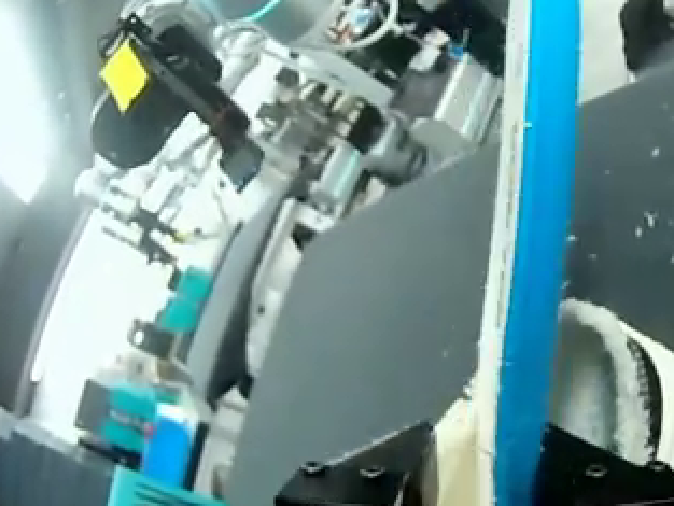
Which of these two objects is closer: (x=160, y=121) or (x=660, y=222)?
(x=660, y=222)

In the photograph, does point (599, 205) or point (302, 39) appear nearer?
point (599, 205)

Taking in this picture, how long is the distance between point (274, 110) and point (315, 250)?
143.50 inches

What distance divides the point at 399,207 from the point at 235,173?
0.185 meters

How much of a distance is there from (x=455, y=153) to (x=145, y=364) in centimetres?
441.4

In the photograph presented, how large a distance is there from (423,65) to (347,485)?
7.689 ft

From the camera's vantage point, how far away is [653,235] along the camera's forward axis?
151 mm

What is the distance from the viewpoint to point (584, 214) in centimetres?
19.5

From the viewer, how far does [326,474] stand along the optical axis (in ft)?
0.300

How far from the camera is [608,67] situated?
1402 mm

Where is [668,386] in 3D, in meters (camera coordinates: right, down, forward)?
(0.084, 0.036, 0.092)

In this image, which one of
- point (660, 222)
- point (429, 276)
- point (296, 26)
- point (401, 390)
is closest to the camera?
point (660, 222)

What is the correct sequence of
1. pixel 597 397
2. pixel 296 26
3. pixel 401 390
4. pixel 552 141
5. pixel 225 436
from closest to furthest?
pixel 552 141, pixel 597 397, pixel 401 390, pixel 296 26, pixel 225 436

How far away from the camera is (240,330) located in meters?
1.211

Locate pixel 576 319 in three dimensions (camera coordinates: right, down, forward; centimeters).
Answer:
(6.7, 1.9, 11.5)

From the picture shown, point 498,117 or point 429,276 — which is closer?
point 429,276

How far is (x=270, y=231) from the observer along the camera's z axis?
1.284 m

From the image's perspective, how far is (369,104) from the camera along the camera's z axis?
7.990 feet

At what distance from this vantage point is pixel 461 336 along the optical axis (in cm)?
24.2

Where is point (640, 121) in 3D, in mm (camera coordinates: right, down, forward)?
(147, -70, 184)

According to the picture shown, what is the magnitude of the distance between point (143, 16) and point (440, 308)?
0.352 meters

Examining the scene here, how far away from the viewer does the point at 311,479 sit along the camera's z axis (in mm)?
90

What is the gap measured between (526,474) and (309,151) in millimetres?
4169
